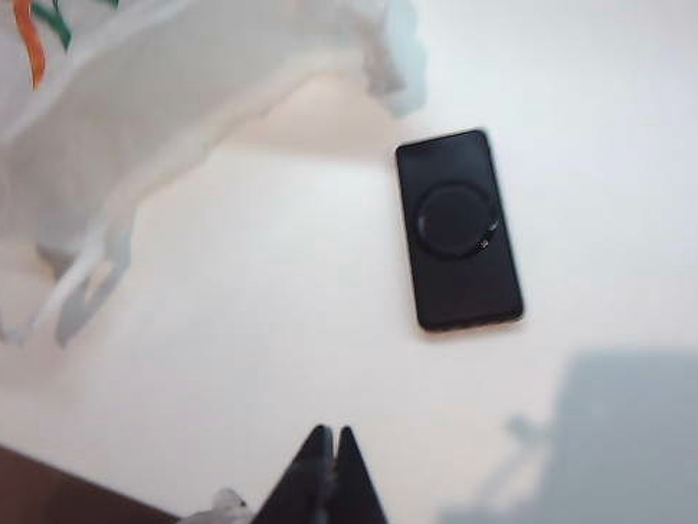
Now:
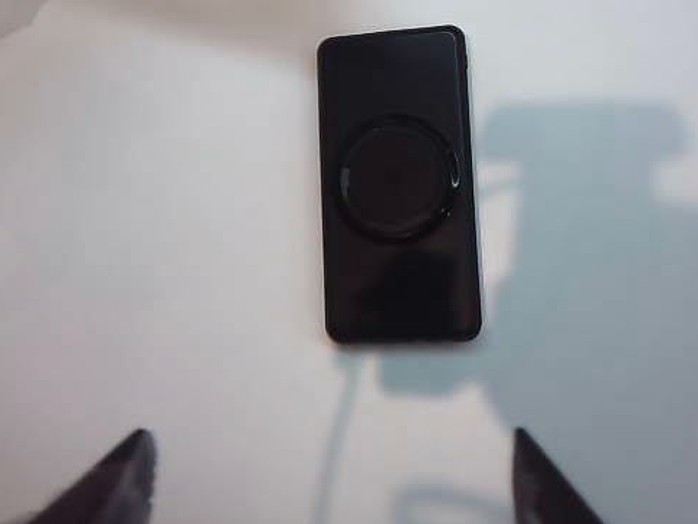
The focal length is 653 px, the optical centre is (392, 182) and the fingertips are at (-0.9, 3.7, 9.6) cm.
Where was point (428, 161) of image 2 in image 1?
[474, 205]
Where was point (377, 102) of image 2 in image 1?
[437, 176]
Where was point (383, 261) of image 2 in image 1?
[452, 270]
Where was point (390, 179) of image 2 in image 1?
[451, 219]
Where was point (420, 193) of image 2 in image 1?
[472, 225]
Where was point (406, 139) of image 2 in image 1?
[458, 195]
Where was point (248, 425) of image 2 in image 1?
[365, 399]
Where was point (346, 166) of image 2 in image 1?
[421, 216]
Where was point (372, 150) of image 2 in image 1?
[436, 204]
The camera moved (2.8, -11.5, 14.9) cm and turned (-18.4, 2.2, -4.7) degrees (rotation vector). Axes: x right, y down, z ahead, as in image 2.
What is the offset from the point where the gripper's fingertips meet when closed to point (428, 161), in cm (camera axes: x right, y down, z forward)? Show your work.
In image 1: (474, 205)
Lens distortion: small
Corrected for the turn = (474, 205) rotated by (18.4, -2.2, 4.7) degrees = (458, -3)
Shift in y = -3 − 161 = -164 px
Pixels from centre = -3 − 182 = -185 px
Depth = (focal length × move down − pixels from centre × move ahead) ÷ shift = (653 × (-11.5) − (-185) × 14.9) ÷ (-164) = (-7509.5 − (-2756.5)) ÷ (-164) = -4753 ÷ (-164) = 29.0 cm
Right of the camera = (x − centre x) × depth ÷ focal length = (428 − 392) × 29.0 ÷ 653 = 1.6 cm
Down from the camera = (y − centre y) × depth ÷ focal length = (161 − 182) × 29.0 ÷ 653 = -0.9 cm
From the fingertips = (right, down, depth) − fingertips = (1.6, -0.9, 29.0) − (-0.9, 3.7, 9.6) = (2.5, -4.6, 19.4) cm
Between the fingers? no
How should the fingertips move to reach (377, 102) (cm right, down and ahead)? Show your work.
In image 1: (437, 176)
Lens distortion: small
Corrected for the turn = (437, 176) rotated by (18.4, -2.2, 4.7) degrees = (423, -38)
Shift in y = -38 − 102 = -140 px
Pixels from centre = -38 − 182 = -220 px
Depth = (focal length × move down − pixels from centre × move ahead) ÷ shift = (653 × (-11.5) − (-220) × 14.9) ÷ (-140) = (-7509.5 − (-3278)) ÷ (-140) = -4231.5 ÷ (-140) = 30.2 cm
Right of the camera = (x − centre x) × depth ÷ focal length = (377 − 392) × 30.2 ÷ 653 = -0.7 cm
Down from the camera = (y − centre y) × depth ÷ focal length = (102 − 182) × 30.2 ÷ 653 = -3.7 cm
From the fingertips = (right, down, depth) − fingertips = (-0.7, -3.7, 30.2) − (-0.9, 3.7, 9.6) = (0.2, -7.4, 20.6) cm
Between the fingers? no
